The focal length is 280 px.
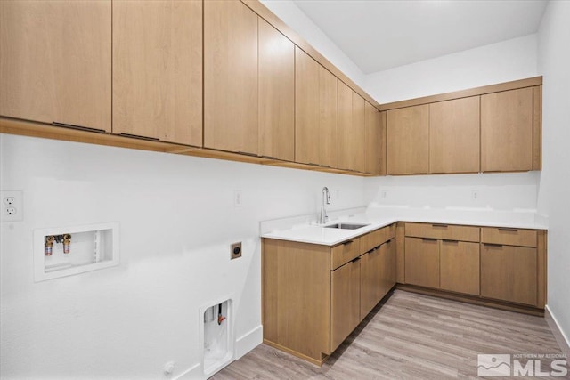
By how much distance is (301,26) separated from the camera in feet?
9.09

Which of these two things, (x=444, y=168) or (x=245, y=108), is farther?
(x=444, y=168)

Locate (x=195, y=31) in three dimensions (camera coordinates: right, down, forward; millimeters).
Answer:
(-432, -765, 1354)

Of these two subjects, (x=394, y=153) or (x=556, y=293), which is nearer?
(x=556, y=293)

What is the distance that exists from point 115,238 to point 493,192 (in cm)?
388

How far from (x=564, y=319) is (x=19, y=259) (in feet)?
11.1

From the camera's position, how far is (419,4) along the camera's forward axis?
2656mm

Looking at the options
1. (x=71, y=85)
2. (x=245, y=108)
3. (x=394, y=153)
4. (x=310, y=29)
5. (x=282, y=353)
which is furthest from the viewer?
(x=394, y=153)

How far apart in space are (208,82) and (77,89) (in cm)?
59

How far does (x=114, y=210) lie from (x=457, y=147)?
3527 mm

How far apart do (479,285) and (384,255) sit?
1.07 m

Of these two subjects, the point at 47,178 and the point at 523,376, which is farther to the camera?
the point at 523,376

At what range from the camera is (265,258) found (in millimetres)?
2236

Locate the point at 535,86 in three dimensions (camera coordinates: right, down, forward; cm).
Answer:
(263, -108, 294)

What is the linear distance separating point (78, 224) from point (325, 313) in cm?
154

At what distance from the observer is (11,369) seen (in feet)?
3.44

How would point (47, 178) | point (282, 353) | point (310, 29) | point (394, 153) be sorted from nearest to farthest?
point (47, 178)
point (282, 353)
point (310, 29)
point (394, 153)

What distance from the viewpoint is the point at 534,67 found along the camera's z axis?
3.16 meters

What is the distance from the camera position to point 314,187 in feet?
9.76

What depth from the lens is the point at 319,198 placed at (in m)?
3.04

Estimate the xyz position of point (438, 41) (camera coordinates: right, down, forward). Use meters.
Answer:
(1.81, -1.76, 3.31)

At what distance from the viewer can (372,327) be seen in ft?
8.19

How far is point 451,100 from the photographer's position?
3.36 metres
